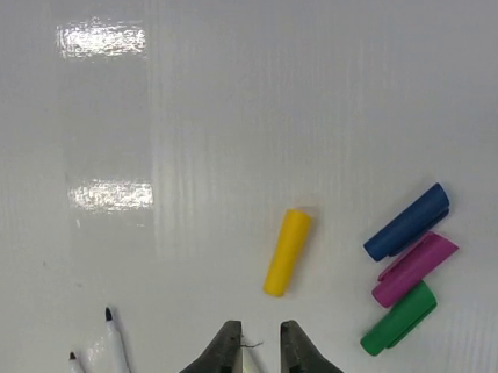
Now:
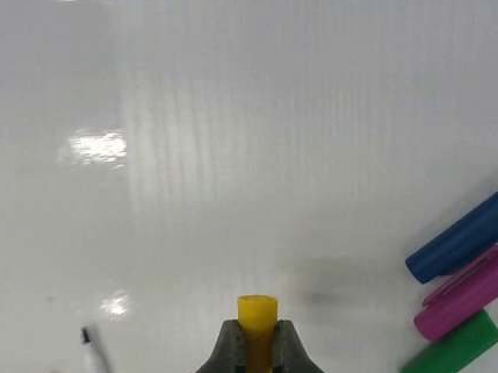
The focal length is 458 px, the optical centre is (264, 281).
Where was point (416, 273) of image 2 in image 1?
[371, 254]
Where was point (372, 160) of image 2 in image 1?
[336, 169]
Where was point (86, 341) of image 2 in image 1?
[108, 319]
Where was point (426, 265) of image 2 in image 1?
[378, 248]
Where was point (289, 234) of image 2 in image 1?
[275, 226]
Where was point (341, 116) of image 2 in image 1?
[313, 137]
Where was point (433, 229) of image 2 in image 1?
[383, 220]
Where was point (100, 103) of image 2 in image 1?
[131, 128]
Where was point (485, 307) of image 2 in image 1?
[424, 279]
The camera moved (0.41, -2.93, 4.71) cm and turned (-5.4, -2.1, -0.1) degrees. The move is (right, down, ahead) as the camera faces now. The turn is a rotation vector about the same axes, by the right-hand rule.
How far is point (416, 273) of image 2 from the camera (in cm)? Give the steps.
Same point in image 1: (371, 254)
Lens distortion: small
Without the rotation = (371, 254) rotated by (5.4, 2.1, 0.1) degrees = (390, 210)
Disparity in y = 210 - 273 = -63 px
Pixels from centre = 210 - 281 = -71 px
Depth = (focal length * move down - pixels from centre * move ahead) / disparity = (458 * (-2.93) - (-71) * 4.71) / (-63) = (-1341.94 - (-334.41)) / (-63) = -1007.53 / (-63) = 16.0 cm
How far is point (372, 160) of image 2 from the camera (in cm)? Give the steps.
Same point in image 1: (336, 169)
Lens distortion: small
Without the rotation = (336, 169) rotated by (5.4, 2.1, 0.1) degrees = (356, 121)
Disparity in y = 121 - 160 = -39 px
Pixels from centre = 121 - 281 = -160 px
Depth = (focal length * move down - pixels from centre * move ahead) / disparity = (458 * (-2.93) - (-160) * 4.71) / (-39) = (-1341.94 - (-753.6)) / (-39) = -588.34 / (-39) = 15.1 cm
